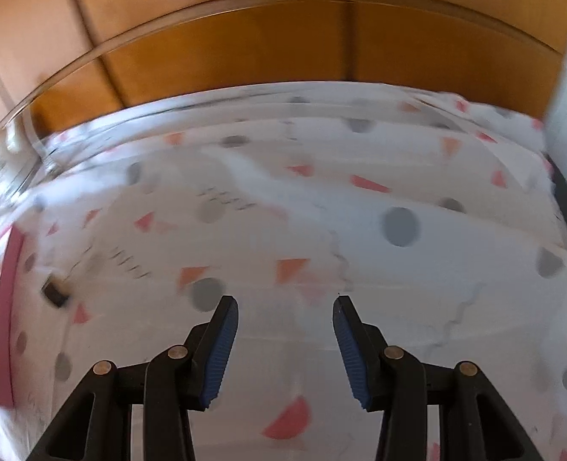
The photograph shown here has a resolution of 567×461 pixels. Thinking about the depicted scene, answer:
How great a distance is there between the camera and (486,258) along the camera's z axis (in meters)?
0.154

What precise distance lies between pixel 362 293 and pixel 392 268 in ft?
0.103

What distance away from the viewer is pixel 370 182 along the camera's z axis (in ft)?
0.792

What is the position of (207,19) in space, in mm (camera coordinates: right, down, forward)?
(-102, -282, 255)

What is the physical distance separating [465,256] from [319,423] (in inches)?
6.33

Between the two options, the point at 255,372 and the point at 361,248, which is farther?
the point at 361,248

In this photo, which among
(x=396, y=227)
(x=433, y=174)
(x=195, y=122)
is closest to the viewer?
(x=396, y=227)

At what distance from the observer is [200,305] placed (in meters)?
0.199

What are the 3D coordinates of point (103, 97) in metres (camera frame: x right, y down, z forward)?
(-0.333, -0.246, 0.353)

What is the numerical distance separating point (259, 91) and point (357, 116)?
14.3cm

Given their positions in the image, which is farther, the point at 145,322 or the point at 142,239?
the point at 142,239

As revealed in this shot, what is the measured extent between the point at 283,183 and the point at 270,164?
31 mm

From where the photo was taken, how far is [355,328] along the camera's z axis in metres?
0.089

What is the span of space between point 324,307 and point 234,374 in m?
0.083

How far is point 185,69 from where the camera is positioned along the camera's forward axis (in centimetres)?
32.2

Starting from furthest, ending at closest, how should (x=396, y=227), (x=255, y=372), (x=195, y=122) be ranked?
(x=195, y=122)
(x=396, y=227)
(x=255, y=372)

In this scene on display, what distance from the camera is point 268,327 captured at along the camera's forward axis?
0.602 feet

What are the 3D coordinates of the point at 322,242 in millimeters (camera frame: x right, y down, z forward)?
(33, 10, 217)

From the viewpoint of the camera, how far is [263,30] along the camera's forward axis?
10.68 inches

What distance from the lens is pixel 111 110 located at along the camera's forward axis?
37.9cm

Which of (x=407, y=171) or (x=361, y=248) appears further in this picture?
(x=407, y=171)

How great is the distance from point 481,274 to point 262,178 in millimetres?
209

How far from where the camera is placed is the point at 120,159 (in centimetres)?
29.6
